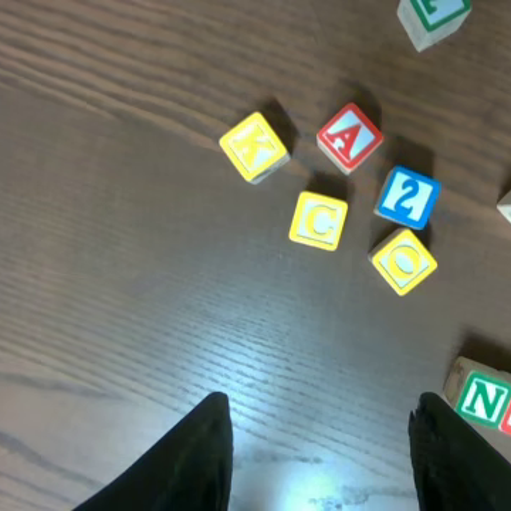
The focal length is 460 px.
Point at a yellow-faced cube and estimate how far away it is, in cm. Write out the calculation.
Pixel: (403, 261)
Endpoints: (385, 240), (421, 282)
Apparent span = sqrt((421 - 385)^2 + (282 - 240)^2) = 55 px
Real span ≈ 3.3 cm
Distance = focal length * real span / apparent span = 460 * 3.3 / 55 = 27.6 cm
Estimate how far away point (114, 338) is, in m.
0.314
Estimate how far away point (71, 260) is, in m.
0.310
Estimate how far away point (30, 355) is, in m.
0.316
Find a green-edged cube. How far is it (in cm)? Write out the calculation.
Pixel: (486, 398)
Endpoints: (462, 392), (507, 408)
Apparent span = sqrt((507 - 462)^2 + (408 - 392)^2) = 48 px
Real span ≈ 3.0 cm
Distance = focal length * real span / apparent span = 460 * 3.0 / 48 = 28.8 cm
